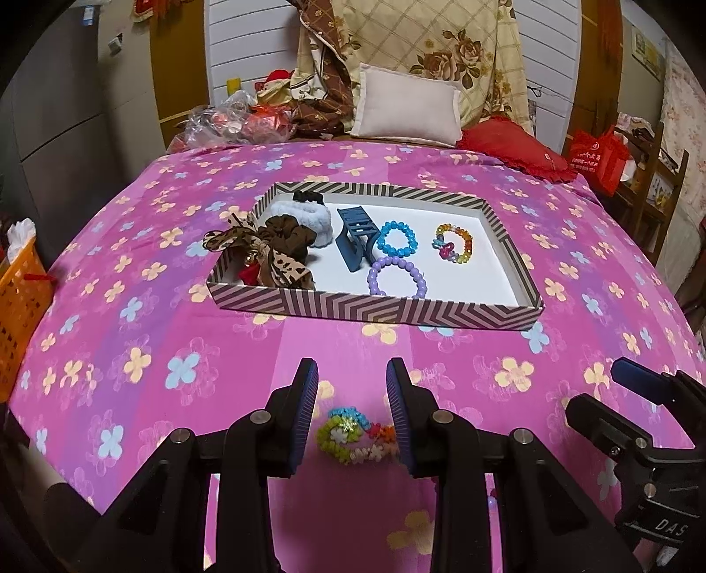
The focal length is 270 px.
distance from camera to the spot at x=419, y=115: 794 mm
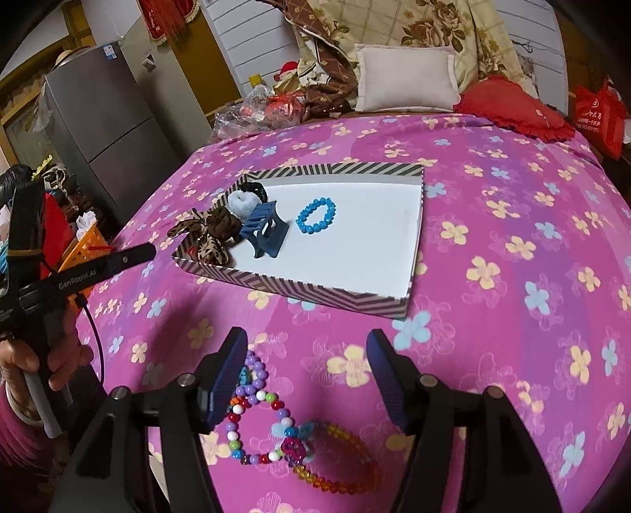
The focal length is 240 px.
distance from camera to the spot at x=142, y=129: 1042 mm
